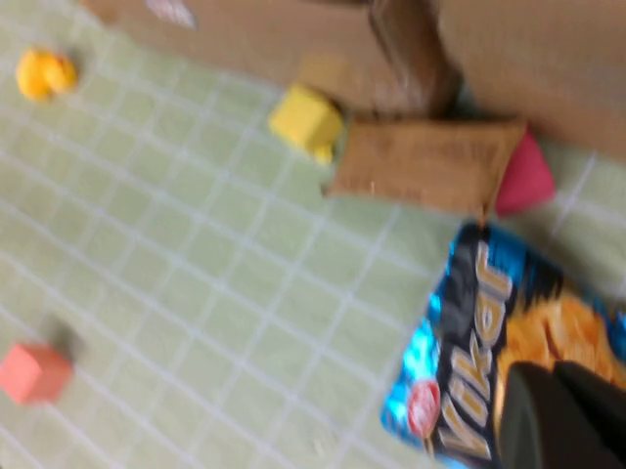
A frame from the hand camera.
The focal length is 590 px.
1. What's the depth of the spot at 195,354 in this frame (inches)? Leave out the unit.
18.0
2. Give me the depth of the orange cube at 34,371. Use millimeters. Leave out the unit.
478
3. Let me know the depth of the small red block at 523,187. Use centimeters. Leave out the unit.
37.0
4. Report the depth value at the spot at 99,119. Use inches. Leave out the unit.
21.7
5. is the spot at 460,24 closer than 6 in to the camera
Nope.
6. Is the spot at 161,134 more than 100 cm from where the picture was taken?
Nope.
